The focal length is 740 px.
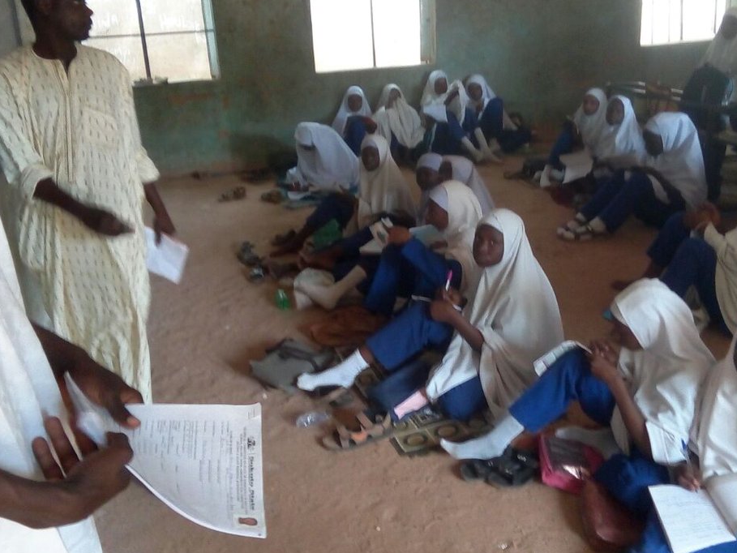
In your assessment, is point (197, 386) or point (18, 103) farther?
point (197, 386)

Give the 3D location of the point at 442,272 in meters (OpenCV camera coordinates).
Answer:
(0.34, -0.02, 3.42)

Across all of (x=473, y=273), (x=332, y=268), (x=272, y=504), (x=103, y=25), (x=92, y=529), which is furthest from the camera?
(x=103, y=25)

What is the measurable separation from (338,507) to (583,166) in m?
3.98

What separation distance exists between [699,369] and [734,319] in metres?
1.30

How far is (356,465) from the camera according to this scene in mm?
2843

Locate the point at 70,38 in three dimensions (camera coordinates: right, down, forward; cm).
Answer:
(-88, -71, 221)

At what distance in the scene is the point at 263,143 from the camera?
7.42m

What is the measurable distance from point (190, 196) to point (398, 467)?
4461mm

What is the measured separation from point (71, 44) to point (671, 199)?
4.02m

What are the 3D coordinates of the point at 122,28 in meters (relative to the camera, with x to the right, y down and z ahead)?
(-2.29, -2.30, 6.89)

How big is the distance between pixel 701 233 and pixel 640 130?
249 centimetres

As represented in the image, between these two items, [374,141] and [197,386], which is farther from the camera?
[374,141]

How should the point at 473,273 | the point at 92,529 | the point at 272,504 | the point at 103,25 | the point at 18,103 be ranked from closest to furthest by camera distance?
the point at 92,529, the point at 18,103, the point at 272,504, the point at 473,273, the point at 103,25

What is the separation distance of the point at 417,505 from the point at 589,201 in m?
3.20

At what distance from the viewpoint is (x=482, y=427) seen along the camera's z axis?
9.78 ft

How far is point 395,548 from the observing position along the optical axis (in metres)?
2.43

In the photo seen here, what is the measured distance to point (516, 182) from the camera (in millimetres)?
6532

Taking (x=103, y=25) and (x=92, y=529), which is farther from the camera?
(x=103, y=25)

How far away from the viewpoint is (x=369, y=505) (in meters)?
2.63

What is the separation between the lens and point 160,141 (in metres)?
7.15

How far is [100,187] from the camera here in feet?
7.66

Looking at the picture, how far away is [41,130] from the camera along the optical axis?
2.24m
